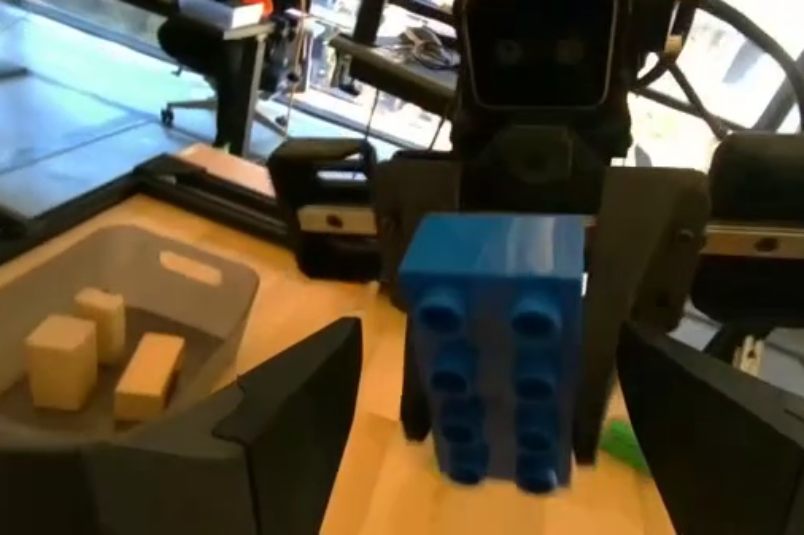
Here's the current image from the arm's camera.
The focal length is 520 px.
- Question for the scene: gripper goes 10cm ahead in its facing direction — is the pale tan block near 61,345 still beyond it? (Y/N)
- Y
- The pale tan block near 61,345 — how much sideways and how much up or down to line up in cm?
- left by 27.3cm, down by 12.2cm
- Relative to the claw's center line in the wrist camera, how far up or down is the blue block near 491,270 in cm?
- up by 2.3cm
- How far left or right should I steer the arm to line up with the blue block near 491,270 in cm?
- left by 0.2cm
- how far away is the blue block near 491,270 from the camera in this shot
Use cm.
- roughly 8.7cm
